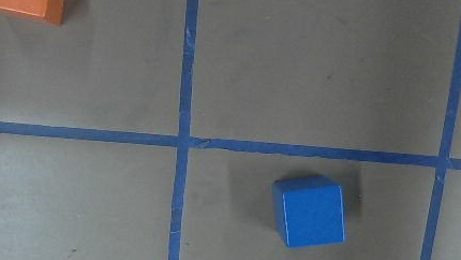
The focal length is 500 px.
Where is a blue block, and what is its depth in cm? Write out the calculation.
Pixel: (308, 202)
Endpoints: (306, 178), (312, 244)
Apparent size = √((312 − 306)² + (244 − 178)²) = 66 px
Actual size ≈ 5.8 cm
Distance from the camera = focal length × actual size ÷ apparent size = 500 × 5.8 ÷ 66 = 43.9 cm
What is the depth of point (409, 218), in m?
0.46
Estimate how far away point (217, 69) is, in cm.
43.5
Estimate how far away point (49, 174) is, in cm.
45.0
